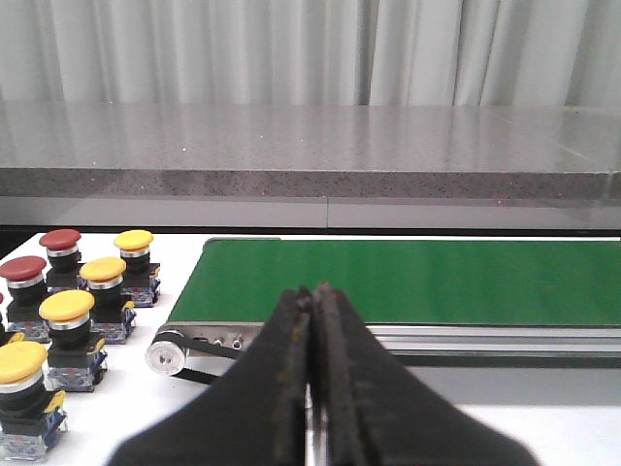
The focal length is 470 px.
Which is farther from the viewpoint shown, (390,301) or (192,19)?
(192,19)

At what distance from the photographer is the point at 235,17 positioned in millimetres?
1099

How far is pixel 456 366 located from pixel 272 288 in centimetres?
17.3

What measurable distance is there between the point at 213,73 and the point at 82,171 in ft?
1.930

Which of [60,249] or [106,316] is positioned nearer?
[106,316]

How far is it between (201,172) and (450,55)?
749mm

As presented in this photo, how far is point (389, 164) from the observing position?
2.194ft

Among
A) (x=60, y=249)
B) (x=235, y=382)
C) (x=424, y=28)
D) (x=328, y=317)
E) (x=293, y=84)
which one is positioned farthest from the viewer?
(x=293, y=84)

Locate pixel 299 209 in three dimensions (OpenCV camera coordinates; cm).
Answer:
(-1.7, -0.3, 67.0)

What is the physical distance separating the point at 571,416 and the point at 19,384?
1.259ft

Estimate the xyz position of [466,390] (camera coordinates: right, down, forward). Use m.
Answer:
(0.125, 0.144, 0.385)

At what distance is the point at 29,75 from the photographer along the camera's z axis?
45.38 inches

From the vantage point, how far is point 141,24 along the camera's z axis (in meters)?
1.107

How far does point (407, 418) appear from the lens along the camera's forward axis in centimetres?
6.4

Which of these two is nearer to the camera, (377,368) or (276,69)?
(377,368)

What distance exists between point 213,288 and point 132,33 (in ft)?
3.033

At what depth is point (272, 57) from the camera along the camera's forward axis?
114.2cm

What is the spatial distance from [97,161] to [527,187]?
0.594 m

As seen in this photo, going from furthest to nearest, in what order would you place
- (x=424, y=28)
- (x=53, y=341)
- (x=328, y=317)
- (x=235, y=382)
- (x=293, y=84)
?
(x=293, y=84) > (x=424, y=28) > (x=53, y=341) > (x=328, y=317) > (x=235, y=382)

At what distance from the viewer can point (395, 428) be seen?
6.2 cm

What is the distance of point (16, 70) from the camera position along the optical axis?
1144 millimetres

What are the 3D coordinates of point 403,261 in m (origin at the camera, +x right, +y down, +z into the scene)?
(0.086, 0.047, 0.446)

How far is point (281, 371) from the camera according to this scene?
79 mm
